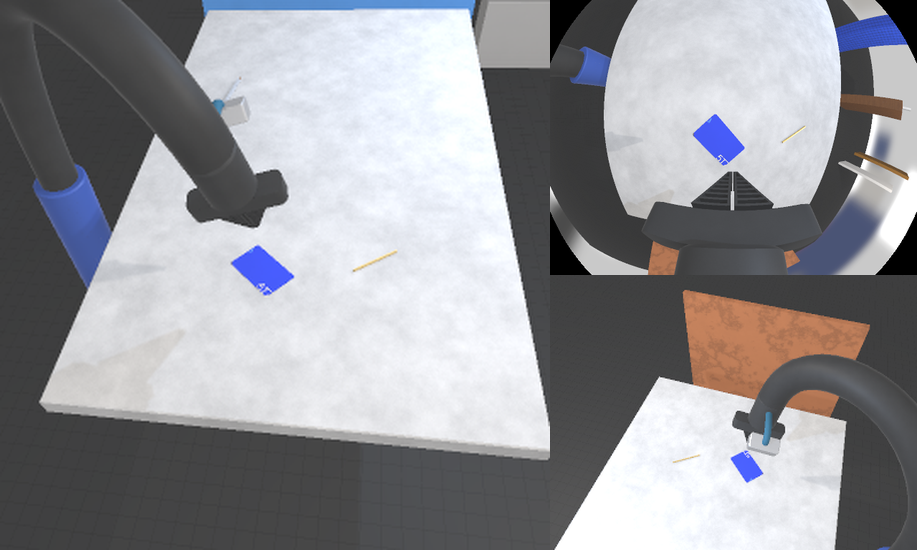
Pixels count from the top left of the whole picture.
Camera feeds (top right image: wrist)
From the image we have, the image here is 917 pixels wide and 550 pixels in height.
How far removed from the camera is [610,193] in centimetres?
82.8

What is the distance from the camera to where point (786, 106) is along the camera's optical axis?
23.4cm

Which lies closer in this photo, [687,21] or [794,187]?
[687,21]

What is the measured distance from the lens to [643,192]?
0.203 metres

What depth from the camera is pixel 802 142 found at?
26.9 centimetres

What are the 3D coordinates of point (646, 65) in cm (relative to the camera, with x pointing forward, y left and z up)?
(15.1, 15.3, 12.6)

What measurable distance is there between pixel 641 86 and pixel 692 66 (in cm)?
9.7

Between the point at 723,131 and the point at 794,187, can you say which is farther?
the point at 794,187

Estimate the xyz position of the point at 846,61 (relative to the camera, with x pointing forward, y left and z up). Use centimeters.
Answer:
(119.2, -197.6, 133.6)

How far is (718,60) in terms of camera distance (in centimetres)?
18.2

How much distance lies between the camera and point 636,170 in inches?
7.47

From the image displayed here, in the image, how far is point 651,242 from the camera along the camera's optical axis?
1135mm

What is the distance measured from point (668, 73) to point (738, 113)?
0.143 m

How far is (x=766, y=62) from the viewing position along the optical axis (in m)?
0.201

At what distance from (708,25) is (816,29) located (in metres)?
0.316

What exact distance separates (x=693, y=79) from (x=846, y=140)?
101.59 inches

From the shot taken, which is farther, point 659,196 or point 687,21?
point 659,196
